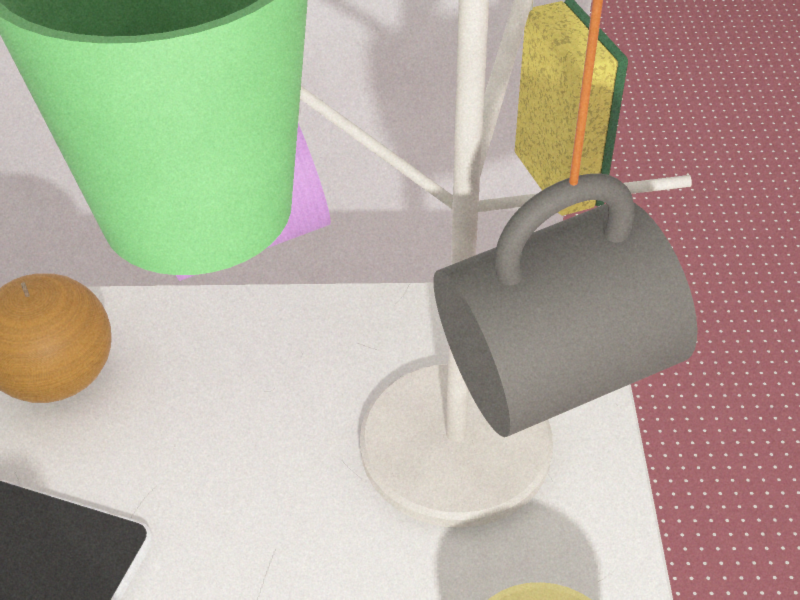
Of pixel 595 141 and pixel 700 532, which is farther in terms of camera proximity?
pixel 700 532

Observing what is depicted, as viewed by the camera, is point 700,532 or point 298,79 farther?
point 700,532

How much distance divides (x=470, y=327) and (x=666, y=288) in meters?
0.077

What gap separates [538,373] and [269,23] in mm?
193

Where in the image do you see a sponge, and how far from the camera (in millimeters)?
[560, 97], 615 millimeters

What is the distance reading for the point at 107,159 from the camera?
0.276 meters

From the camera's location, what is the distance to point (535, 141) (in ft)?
2.188

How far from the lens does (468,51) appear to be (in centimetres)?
43.8

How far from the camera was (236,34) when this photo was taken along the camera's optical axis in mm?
251

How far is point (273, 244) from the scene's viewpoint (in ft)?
1.977

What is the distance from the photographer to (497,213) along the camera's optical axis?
1035mm

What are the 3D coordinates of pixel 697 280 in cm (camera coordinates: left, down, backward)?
(-45.2, -3.0, -160.7)

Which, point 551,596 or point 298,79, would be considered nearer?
point 298,79

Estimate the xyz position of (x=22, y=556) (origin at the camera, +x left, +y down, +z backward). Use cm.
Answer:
(21.0, 14.3, -59.0)

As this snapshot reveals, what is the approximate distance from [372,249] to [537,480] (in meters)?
0.492

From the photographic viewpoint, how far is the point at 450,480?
614 mm

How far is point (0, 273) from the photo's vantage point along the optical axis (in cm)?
109.3
